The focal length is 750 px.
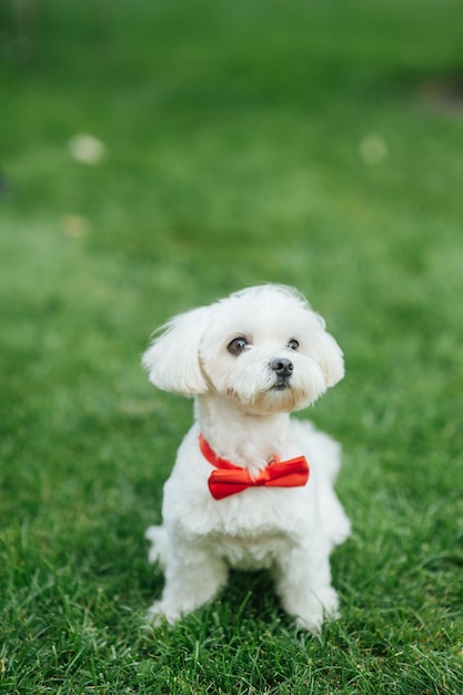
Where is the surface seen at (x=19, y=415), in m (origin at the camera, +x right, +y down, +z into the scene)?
(-1.00, 0.32, 3.53)

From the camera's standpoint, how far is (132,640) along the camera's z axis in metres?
2.39

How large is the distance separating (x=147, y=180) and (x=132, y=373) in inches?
117

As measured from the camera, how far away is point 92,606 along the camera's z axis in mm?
2518

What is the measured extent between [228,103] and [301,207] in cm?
307

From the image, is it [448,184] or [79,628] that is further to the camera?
[448,184]

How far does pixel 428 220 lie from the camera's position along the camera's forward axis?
5.66 metres

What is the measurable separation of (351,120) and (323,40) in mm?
4184

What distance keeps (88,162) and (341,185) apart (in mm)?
2291

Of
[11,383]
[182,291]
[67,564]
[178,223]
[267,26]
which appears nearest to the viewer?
[67,564]

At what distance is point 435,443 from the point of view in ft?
10.9

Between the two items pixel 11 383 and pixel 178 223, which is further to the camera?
pixel 178 223

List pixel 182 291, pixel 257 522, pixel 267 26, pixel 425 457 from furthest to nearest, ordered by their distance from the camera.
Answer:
1. pixel 267 26
2. pixel 182 291
3. pixel 425 457
4. pixel 257 522

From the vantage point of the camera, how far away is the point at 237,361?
6.91ft

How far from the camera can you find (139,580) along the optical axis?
267cm

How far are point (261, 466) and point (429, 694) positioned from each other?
2.57ft

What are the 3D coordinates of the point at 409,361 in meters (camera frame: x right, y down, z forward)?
(0.94, 0.07, 3.98)

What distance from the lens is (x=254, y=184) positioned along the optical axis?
6.31 meters

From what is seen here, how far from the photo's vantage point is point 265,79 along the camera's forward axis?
9352 mm

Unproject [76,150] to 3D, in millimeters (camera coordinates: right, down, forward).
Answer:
(-1445, -1832, 6984)

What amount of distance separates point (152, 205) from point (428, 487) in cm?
369

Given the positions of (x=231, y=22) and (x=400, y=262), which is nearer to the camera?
(x=400, y=262)

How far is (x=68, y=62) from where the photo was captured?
33.3 feet
